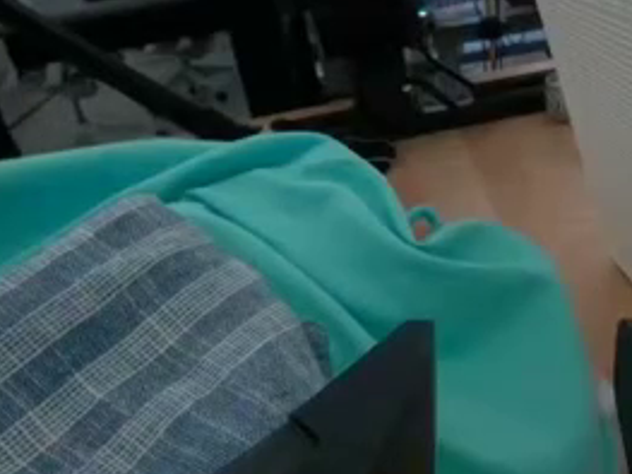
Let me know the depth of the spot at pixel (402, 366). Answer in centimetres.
8.8cm
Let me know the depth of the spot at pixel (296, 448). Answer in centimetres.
6.9cm
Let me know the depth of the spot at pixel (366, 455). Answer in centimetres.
6.7cm
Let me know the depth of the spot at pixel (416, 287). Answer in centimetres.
25.2cm
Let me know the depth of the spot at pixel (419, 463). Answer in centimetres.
8.6cm
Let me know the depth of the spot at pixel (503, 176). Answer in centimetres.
59.7cm
